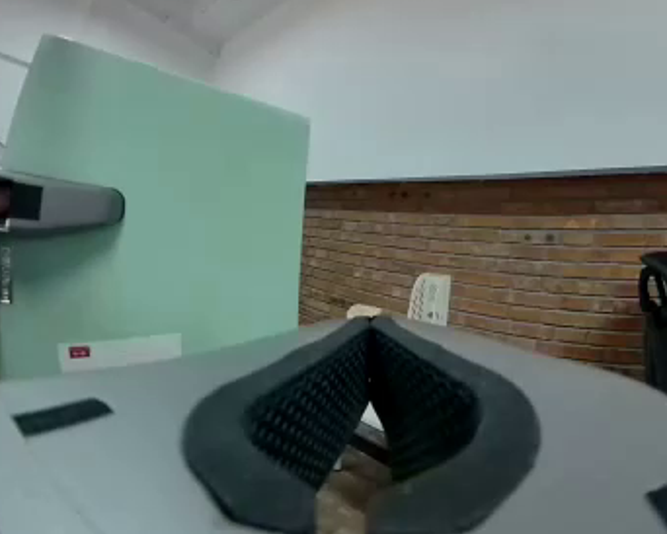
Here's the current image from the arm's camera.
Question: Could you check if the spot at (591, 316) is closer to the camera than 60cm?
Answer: No

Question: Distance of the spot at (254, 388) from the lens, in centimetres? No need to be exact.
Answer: It's roughly 8cm from the lens.

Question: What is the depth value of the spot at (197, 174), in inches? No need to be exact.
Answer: It's about 8in away.

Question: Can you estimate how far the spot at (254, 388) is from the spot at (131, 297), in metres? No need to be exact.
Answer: approx 0.18m

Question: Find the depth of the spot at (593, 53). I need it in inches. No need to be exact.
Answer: Approximately 23in.

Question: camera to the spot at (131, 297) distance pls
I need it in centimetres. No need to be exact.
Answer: It's roughly 20cm from the lens.

